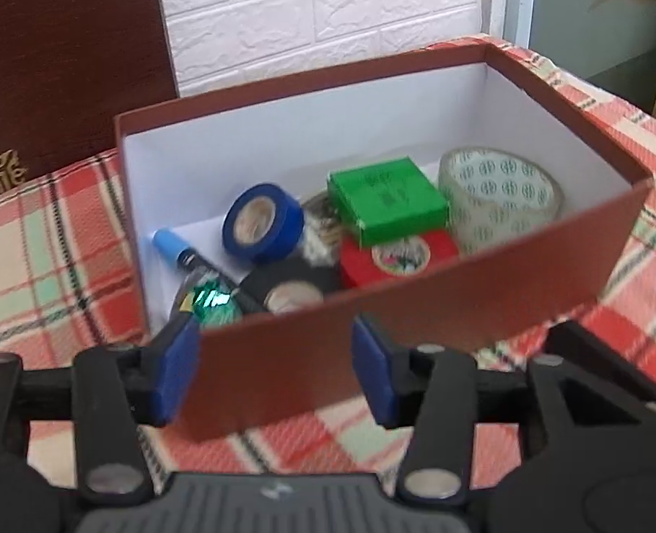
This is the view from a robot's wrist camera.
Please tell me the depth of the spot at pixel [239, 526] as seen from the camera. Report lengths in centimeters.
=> 5.8
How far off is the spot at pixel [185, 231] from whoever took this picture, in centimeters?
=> 38.5
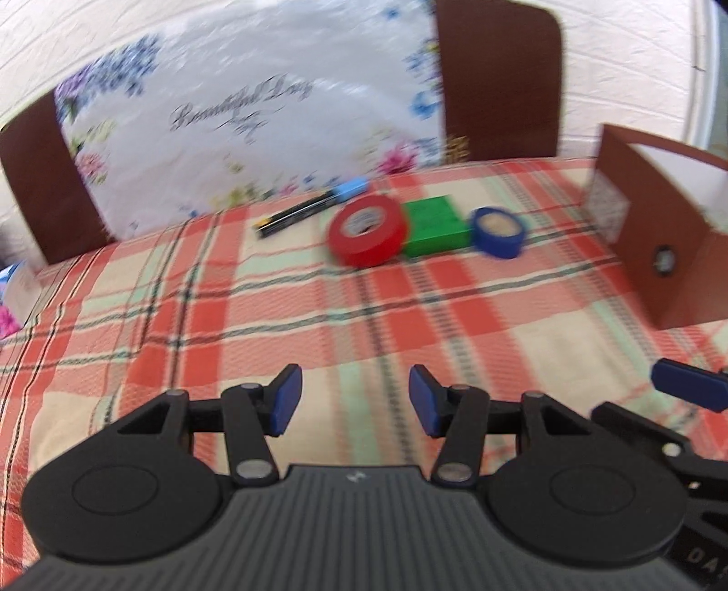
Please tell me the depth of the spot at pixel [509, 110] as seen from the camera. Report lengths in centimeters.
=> 37.5
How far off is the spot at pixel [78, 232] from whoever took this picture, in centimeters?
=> 37.0
